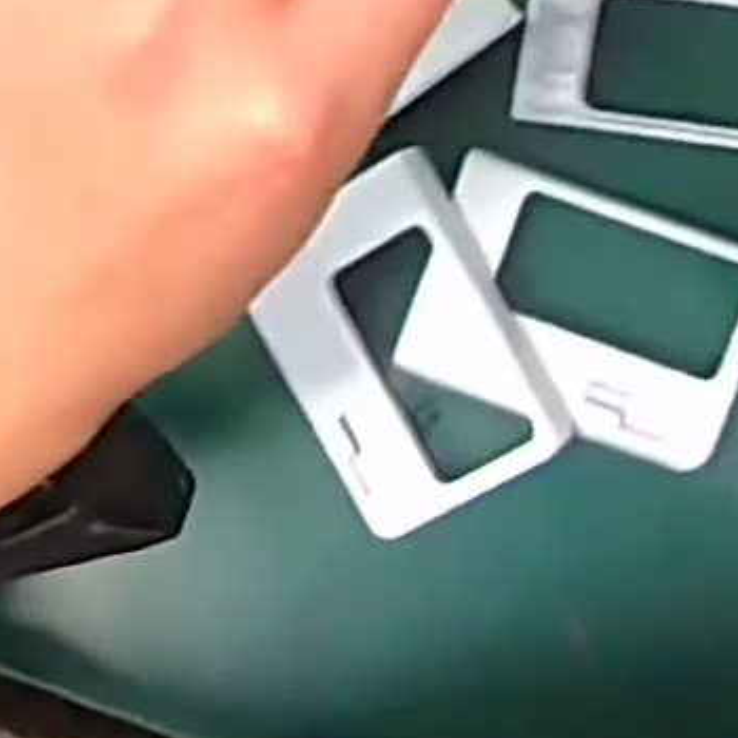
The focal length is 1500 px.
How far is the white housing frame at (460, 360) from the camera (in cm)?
42.0
